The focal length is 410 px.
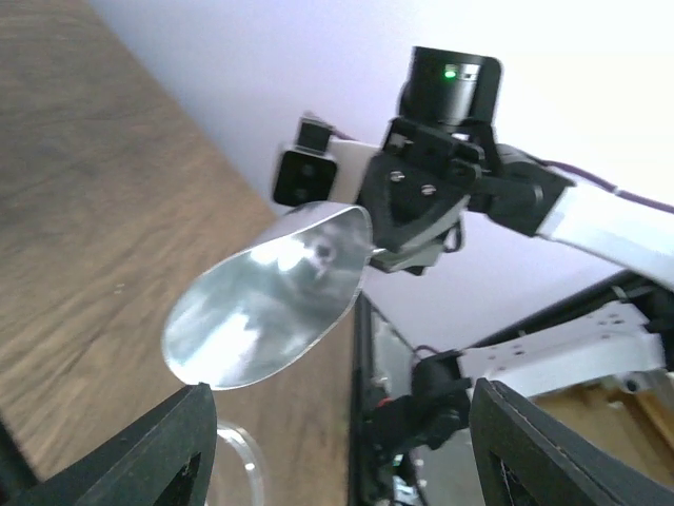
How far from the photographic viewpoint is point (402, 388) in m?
0.71

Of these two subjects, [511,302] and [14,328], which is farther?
[511,302]

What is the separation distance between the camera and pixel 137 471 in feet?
0.20

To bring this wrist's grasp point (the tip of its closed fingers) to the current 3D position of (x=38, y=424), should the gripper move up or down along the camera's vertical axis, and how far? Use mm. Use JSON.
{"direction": "down", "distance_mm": 63}

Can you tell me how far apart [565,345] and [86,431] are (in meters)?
0.44

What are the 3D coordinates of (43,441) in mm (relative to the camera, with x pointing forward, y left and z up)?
(235, 172, -106)

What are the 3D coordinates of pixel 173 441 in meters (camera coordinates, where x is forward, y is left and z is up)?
(0.073, 0.030, -0.033)

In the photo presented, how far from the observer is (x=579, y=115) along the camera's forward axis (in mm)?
591

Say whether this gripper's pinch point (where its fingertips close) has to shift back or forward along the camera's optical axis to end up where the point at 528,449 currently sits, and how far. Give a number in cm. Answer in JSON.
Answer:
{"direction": "back", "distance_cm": 2.8}

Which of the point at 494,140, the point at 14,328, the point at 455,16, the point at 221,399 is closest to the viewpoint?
the point at 14,328

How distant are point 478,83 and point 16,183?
354mm

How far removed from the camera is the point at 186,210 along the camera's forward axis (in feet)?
1.55

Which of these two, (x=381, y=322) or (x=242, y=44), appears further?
(x=381, y=322)

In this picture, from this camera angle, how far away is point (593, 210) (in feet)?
1.14

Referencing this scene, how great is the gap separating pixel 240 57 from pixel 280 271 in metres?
0.54

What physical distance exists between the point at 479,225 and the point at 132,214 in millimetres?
553

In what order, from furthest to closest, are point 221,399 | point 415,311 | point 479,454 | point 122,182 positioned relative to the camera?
point 415,311 → point 122,182 → point 221,399 → point 479,454

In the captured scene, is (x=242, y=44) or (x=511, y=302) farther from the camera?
(x=511, y=302)

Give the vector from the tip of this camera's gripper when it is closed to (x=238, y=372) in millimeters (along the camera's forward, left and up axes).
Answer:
(53, 37, -7)

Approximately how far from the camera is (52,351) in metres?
0.27

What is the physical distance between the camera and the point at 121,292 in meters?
0.34

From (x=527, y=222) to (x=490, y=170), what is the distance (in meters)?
0.06

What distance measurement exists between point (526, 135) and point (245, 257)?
58.4 cm

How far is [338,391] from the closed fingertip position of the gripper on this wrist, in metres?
0.46

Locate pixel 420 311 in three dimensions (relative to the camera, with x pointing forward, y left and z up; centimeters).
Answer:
(82.1, -15.8, -10.9)

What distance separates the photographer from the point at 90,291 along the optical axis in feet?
1.03

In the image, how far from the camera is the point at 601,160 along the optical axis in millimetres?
620
